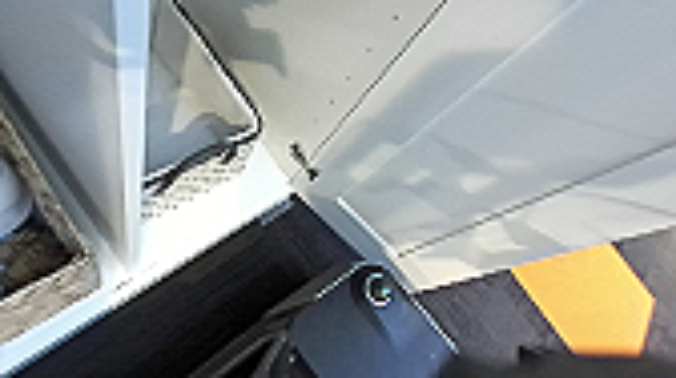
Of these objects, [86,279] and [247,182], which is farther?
[247,182]

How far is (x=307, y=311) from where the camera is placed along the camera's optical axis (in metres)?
0.60

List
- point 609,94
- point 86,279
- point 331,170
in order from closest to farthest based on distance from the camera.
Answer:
1. point 609,94
2. point 86,279
3. point 331,170

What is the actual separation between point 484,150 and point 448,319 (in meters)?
0.69

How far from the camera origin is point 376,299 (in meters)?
0.64

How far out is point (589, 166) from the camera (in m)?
0.42

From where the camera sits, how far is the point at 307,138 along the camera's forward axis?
684mm

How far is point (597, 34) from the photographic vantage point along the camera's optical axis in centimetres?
34.2

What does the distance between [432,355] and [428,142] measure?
1.247 ft

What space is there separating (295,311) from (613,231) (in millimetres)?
465

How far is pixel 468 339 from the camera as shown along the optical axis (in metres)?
1.02

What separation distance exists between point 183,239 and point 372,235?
14.56 inches

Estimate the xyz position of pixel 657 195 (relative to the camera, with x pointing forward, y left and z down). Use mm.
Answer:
(388, -352, -4)

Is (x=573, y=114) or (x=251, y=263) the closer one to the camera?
(x=573, y=114)

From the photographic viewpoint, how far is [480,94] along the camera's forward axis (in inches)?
17.34

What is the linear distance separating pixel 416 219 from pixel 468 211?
10.1cm

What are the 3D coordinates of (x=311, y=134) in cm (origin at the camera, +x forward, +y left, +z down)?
(67.0, 4.0, -11.9)

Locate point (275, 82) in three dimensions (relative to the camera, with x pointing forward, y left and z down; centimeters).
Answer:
(65.9, 10.5, -21.3)

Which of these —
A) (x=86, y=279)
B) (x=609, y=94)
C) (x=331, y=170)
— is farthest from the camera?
(x=331, y=170)

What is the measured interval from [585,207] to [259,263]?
66.2 cm

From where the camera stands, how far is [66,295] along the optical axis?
520 mm

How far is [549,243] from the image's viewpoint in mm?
507

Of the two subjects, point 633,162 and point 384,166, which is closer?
point 633,162
